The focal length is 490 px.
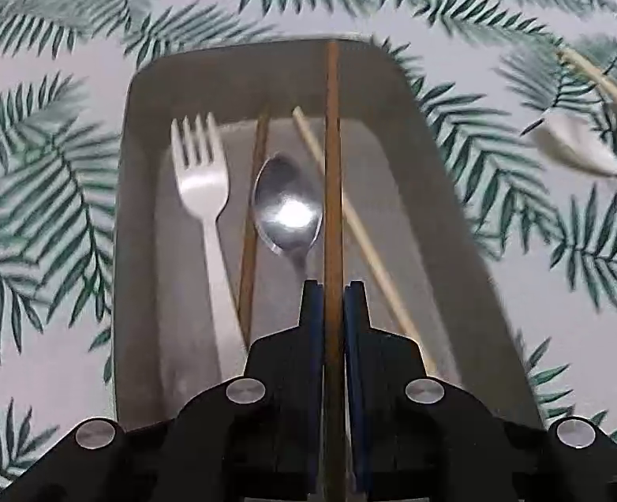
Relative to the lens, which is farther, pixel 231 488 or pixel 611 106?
pixel 611 106

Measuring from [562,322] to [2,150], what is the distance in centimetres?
31.2

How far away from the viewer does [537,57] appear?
0.299m

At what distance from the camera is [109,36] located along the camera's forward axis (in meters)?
0.293

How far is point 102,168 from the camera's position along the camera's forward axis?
0.236 metres

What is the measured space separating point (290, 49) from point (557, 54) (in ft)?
0.720

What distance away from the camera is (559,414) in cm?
18.0

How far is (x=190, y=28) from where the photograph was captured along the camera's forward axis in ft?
0.973

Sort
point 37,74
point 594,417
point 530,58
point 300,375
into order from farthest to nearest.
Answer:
point 530,58, point 37,74, point 594,417, point 300,375

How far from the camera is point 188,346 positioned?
192mm

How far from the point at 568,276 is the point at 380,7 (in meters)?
0.231

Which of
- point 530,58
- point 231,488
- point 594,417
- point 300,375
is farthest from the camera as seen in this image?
point 530,58

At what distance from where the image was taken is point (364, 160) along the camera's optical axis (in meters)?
0.242

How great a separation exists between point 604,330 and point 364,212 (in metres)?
0.132

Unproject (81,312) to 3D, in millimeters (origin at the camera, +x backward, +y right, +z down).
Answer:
(-198, -100, 30)

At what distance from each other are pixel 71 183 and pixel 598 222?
28.2 centimetres

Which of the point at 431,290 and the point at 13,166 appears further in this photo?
the point at 13,166

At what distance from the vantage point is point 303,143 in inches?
9.63

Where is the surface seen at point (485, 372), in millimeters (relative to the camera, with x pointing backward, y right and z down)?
(-168, 64, 47)

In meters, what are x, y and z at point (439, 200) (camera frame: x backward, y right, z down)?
(-0.186, 0.051, -0.019)

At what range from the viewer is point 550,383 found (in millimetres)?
188

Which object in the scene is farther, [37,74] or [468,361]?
[37,74]

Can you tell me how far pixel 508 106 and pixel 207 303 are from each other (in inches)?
8.28
